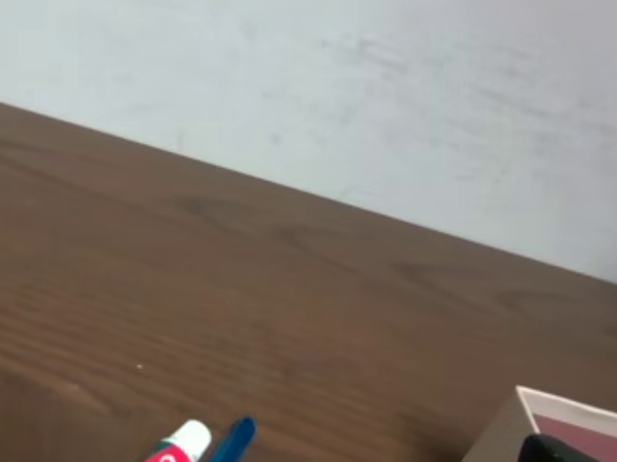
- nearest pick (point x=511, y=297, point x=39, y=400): point x=39, y=400
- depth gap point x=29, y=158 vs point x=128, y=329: 5.4 in
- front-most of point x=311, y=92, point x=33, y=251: point x=33, y=251
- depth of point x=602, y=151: 24.8 in
